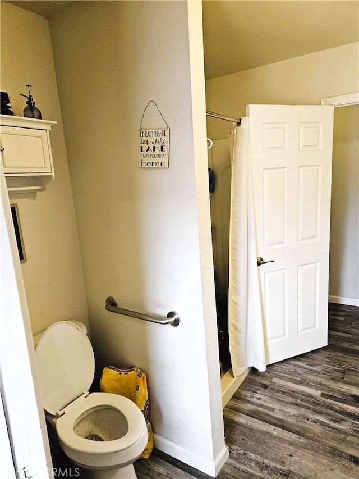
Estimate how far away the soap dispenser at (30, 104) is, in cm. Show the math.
Endpoints: (27, 84), (39, 119)
Real span ≈ 17.2 cm
Span in the image = √((39 − 27)² + (119 − 84)²) = 37 px
Focal length ≈ 290 px
Depth = focal length × real span ÷ span in the image = 290 × 17.2 ÷ 37 = 134.8 cm
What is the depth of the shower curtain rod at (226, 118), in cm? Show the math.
Endpoints: (206, 114), (241, 122)
Real span ≈ 23.3 cm
Span in the image = √((241 − 206)² + (122 − 114)²) = 36 px
Depth = focal length × real span ÷ span in the image = 290 × 23.3 ÷ 36 = 187.7 cm
